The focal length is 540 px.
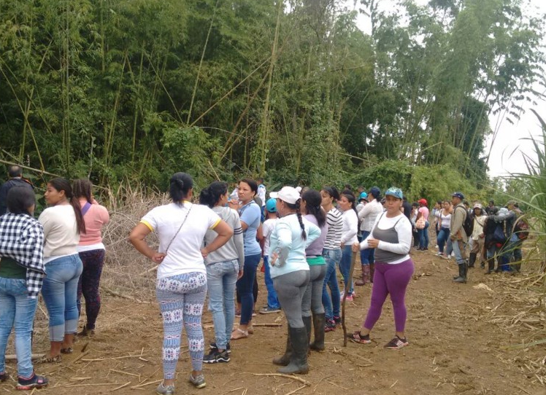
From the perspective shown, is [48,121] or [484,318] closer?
[484,318]

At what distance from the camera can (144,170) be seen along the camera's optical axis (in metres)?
11.5

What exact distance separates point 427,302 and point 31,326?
500 centimetres

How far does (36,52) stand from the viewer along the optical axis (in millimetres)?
8842

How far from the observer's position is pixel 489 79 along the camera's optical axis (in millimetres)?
17397

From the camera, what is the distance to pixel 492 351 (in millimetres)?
4910

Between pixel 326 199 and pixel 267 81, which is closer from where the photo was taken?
pixel 326 199

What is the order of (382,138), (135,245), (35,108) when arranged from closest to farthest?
(135,245), (35,108), (382,138)

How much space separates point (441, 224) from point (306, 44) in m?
6.09

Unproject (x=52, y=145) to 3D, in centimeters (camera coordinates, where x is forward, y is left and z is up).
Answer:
(926, 379, 90)

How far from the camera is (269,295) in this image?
6.19 metres

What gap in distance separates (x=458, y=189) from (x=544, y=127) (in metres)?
13.4

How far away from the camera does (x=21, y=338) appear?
12.1 feet

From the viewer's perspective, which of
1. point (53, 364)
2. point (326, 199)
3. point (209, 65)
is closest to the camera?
point (53, 364)

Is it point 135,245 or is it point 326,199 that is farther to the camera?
point 326,199

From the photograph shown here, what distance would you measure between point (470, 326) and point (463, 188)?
12584mm

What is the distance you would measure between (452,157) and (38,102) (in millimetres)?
14288

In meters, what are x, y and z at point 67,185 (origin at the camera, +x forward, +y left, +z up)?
(4.23, 1.62, 0.09)

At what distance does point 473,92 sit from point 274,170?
8.24 metres

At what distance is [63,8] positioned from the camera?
25.9 feet

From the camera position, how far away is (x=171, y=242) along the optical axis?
3491 mm

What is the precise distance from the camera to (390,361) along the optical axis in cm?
454

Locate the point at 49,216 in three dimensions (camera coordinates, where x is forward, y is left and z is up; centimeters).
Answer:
(405, 169, -14)
